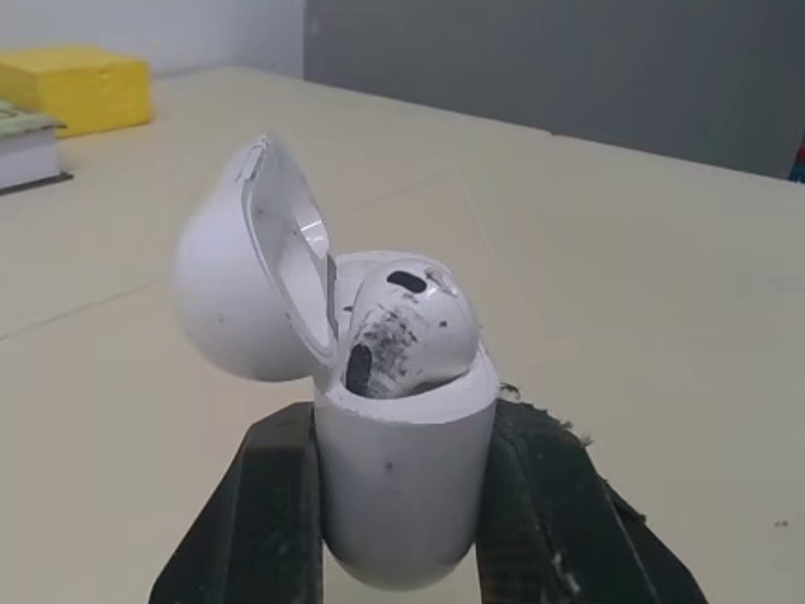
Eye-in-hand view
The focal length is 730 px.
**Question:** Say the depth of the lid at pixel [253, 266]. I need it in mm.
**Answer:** 71 mm

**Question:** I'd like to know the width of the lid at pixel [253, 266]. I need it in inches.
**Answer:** 0.7 in

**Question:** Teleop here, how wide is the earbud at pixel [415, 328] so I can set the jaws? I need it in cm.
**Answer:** 1.3 cm

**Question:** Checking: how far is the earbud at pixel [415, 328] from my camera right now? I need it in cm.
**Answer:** 7.3 cm

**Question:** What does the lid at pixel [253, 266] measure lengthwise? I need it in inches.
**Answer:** 1.0 in

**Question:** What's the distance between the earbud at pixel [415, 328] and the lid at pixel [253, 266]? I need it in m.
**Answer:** 0.017 m

